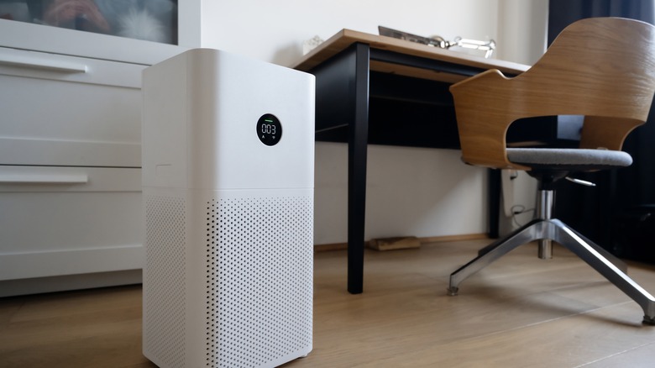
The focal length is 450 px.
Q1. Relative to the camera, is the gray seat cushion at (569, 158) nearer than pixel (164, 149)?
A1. no

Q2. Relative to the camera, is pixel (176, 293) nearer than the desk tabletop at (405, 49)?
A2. yes

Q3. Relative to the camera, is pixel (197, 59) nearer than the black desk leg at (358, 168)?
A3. yes

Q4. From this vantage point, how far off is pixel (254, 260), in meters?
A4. The camera is 0.947 meters from pixel (254, 260).

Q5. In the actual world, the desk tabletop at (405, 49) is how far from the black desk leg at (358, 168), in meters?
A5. Close to 0.427 meters.

